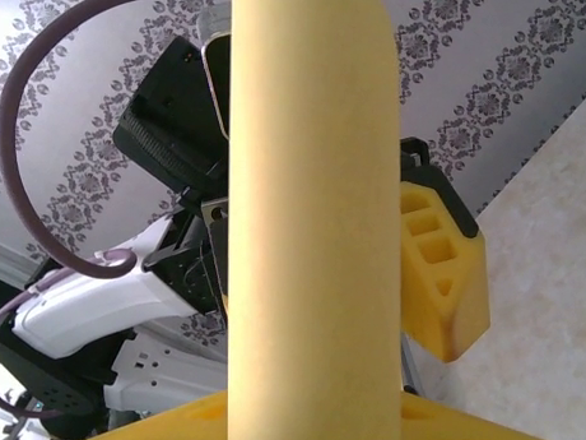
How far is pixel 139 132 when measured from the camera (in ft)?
0.85

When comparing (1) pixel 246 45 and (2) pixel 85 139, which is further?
(2) pixel 85 139

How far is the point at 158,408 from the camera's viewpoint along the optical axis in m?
0.44

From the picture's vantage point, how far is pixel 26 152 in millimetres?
711

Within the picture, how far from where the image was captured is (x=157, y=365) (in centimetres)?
45.6

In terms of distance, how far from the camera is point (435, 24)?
2.091ft

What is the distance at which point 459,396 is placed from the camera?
53.9 centimetres

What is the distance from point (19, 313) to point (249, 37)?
1.394 feet

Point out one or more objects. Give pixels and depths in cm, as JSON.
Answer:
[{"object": "sheet", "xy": [310, 231], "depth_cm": 5.9}]

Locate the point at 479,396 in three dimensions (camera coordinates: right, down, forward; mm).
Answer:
(195, 183, 513)

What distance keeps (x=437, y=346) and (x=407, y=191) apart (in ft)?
0.18

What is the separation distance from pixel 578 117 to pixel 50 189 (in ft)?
2.38

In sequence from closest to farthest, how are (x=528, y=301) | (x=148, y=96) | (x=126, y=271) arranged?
(x=148, y=96) < (x=126, y=271) < (x=528, y=301)

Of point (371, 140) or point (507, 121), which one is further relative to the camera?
point (507, 121)

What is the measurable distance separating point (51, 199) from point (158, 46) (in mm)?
280

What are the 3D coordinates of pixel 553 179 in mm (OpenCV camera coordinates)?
(315, -49, 592)

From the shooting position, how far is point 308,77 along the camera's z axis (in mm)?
61

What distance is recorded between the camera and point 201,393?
17.62 inches
